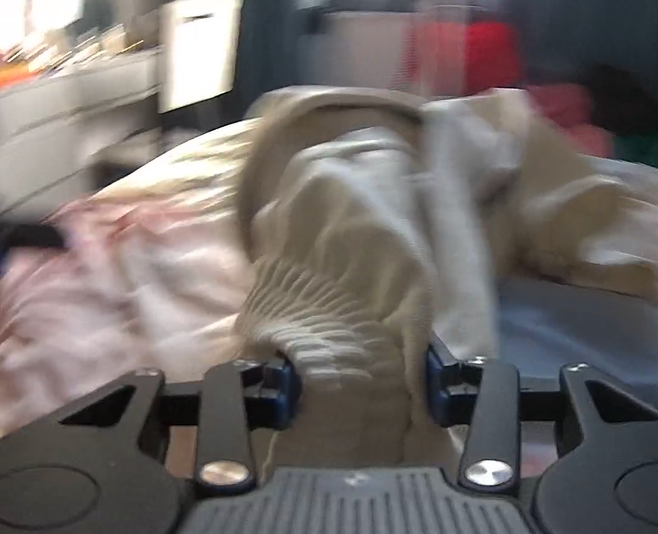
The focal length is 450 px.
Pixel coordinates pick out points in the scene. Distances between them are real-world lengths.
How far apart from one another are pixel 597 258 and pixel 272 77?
1745 mm

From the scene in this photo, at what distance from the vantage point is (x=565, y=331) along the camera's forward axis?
31.8cm

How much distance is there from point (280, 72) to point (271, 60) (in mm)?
73

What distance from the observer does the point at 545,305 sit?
0.347 meters

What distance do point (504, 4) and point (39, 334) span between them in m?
1.628

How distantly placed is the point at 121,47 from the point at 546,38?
1.690 metres

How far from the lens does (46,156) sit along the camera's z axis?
1.184m

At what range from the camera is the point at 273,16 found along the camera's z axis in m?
1.715

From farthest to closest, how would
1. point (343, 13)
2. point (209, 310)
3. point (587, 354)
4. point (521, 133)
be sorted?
point (343, 13), point (521, 133), point (209, 310), point (587, 354)

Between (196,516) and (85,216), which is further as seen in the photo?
(85,216)

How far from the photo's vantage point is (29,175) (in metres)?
1.147

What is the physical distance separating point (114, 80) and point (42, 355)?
1.358 m

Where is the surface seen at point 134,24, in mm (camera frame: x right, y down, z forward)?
(-911, -1087, 1737)

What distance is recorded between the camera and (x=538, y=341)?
309mm

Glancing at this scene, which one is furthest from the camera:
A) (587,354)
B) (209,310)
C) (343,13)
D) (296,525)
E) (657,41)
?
(343,13)

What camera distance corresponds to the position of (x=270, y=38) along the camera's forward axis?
1769mm

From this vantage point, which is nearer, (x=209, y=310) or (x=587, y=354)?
(x=587, y=354)

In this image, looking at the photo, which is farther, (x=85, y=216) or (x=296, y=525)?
(x=85, y=216)

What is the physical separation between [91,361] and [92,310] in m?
0.062

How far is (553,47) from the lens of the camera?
1328 mm

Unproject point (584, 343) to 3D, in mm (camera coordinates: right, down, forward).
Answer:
(192, 60, 303)

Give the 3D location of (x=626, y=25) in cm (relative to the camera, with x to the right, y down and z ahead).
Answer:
(103.5, -84.1, 118.1)

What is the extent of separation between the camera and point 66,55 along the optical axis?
1442mm
